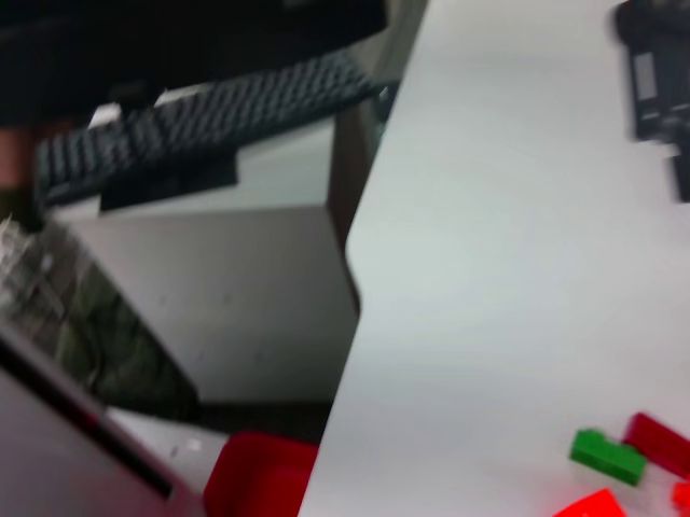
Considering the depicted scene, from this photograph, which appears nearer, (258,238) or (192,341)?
(258,238)

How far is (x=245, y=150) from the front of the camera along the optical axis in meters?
0.796

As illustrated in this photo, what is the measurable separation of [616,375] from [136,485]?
468 mm

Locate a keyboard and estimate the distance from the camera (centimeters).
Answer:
[206,120], 80.3 centimeters

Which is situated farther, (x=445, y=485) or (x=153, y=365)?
(x=153, y=365)

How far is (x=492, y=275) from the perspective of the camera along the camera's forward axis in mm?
378

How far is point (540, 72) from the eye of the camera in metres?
0.483

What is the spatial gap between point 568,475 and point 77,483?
0.412 meters

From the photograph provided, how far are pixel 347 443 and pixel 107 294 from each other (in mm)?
1146

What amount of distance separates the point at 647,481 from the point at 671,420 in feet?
0.109

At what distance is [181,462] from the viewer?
34.18 inches

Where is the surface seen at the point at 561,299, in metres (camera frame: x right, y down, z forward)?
(0.115, 0.021, 0.360)

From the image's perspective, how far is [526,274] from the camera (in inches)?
14.76

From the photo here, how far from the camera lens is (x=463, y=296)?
14.68 inches

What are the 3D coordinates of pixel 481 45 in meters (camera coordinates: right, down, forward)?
(0.102, -0.170, 0.516)

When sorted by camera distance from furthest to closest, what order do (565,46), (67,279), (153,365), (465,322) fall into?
1. (67,279)
2. (153,365)
3. (565,46)
4. (465,322)

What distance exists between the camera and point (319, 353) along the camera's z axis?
1009 millimetres

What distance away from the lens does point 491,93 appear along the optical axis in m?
0.479
